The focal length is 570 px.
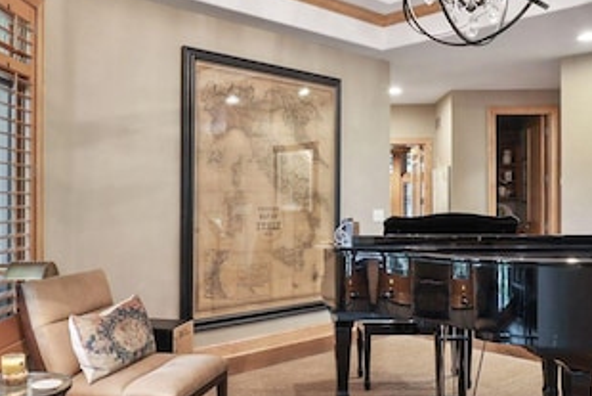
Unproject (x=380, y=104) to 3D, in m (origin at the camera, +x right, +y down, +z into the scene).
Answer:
(0.84, -0.94, 5.79)

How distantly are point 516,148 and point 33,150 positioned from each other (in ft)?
23.2

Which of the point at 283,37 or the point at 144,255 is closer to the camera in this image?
the point at 144,255

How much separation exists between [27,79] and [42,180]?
568 mm

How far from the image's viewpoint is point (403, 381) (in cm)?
404

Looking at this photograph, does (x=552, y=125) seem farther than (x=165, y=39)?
Yes

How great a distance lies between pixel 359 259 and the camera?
3147 millimetres

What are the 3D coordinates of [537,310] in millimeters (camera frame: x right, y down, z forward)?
(1011, 474, 2460)

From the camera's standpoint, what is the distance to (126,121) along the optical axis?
385 cm

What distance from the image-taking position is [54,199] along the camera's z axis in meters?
3.35

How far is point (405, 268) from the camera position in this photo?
296 centimetres

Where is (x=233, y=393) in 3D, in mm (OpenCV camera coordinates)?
(-418, 1290, 3765)

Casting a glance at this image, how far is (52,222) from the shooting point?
333 cm

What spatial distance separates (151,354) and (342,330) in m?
1.08

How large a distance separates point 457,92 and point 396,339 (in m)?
3.63

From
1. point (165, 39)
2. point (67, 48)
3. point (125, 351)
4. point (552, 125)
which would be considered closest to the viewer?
point (125, 351)

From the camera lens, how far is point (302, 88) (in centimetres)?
501

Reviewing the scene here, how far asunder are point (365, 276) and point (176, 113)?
6.32 feet

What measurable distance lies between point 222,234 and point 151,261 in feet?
2.13

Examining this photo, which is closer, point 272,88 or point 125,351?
point 125,351

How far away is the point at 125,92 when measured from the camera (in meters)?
3.84

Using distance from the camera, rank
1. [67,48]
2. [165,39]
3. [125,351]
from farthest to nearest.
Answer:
[165,39] > [67,48] > [125,351]

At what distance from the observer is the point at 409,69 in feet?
20.4
